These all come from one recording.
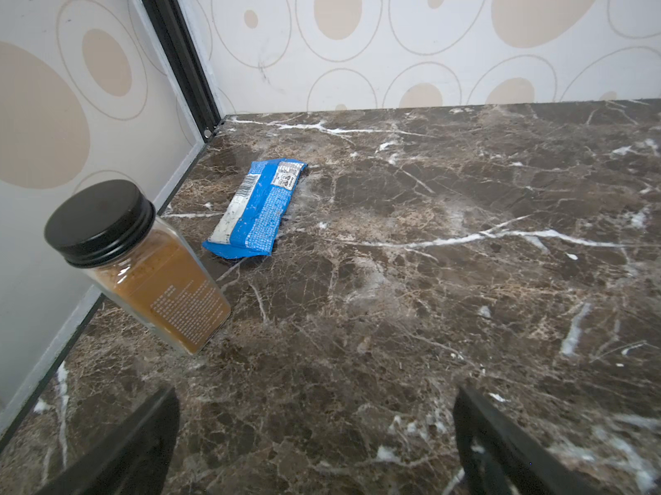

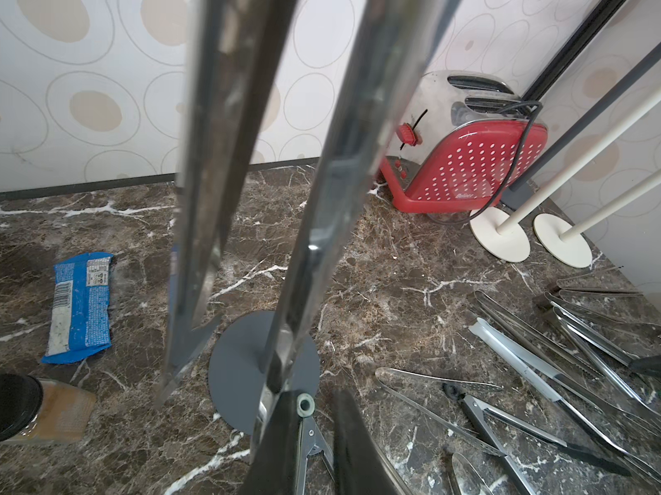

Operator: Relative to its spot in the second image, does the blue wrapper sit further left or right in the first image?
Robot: Right
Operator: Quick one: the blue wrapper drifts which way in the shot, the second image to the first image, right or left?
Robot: Right
